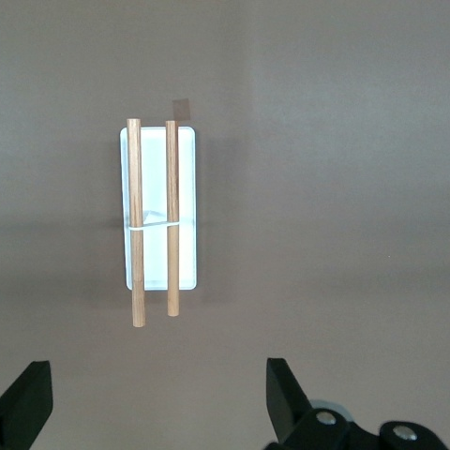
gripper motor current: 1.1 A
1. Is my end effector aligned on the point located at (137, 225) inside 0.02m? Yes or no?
no
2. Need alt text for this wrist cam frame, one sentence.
Two wooden sticks lie lengthwise over a pale rectangular object on a plain grey-brown surface, with black gripper parts at the bottom edge.
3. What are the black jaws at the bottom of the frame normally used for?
Gripping and picking up objects.
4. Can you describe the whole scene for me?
A pale, round-cornered rectangular object sits on a mostly bare grey-brown surface, with two wooden rods running along it and a thin white band across them. Black gripper parts show in the bottom corners. Nothing else stands out on the surface apart from a small darker square patch near the top of the rods.
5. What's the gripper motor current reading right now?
The gripper motor current is 1.1 A.
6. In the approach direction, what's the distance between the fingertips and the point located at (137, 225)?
0.233m
